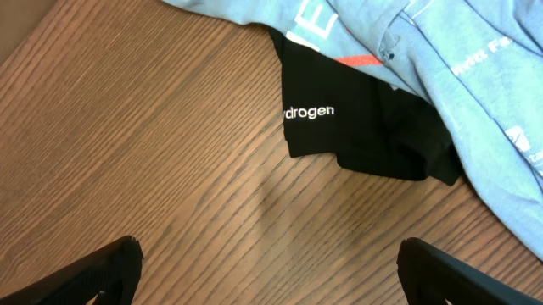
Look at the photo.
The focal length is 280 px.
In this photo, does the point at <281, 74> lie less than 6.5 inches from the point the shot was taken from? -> No.
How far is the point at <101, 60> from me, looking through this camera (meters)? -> About 0.273 meters.
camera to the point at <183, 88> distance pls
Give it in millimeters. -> About 255 millimeters.
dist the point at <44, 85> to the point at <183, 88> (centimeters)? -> About 15.7 centimeters.
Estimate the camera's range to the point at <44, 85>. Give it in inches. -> About 11.1 inches.
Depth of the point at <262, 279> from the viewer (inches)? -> About 9.2 inches.
